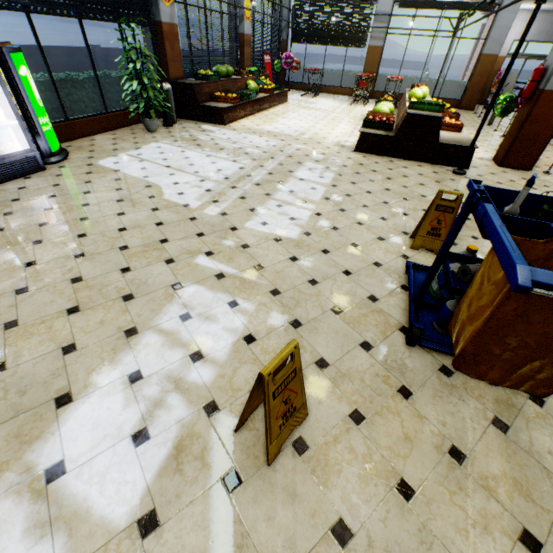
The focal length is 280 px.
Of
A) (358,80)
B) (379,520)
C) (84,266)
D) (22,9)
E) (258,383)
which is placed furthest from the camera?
(358,80)

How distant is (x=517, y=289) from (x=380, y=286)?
1828 millimetres

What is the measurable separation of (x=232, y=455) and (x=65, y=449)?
98 centimetres

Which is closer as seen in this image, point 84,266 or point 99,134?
point 84,266

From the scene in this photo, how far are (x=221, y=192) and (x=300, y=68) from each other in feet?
47.0

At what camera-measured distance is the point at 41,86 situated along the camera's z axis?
18.3 ft

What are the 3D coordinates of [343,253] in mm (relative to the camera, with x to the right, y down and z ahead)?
(823, -281, 3396)

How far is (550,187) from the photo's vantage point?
571 cm

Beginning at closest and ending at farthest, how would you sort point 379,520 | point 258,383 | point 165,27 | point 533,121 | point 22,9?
point 258,383, point 379,520, point 22,9, point 533,121, point 165,27

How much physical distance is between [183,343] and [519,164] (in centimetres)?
835

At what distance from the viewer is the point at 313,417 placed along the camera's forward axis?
1860mm

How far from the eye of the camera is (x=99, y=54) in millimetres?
14297

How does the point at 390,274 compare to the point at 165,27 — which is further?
the point at 165,27

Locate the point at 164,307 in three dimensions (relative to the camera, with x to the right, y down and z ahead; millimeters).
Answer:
(-1030, 282, 2545)

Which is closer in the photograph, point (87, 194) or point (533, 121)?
point (87, 194)

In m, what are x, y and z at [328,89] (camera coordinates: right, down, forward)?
(2.96, -10.59, 15.65)

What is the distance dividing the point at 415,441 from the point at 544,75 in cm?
796

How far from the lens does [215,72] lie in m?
9.31

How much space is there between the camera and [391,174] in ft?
19.0

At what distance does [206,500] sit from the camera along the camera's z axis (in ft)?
4.89

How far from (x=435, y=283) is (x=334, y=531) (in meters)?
2.15

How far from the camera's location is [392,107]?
814 cm

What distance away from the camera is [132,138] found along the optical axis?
6637mm
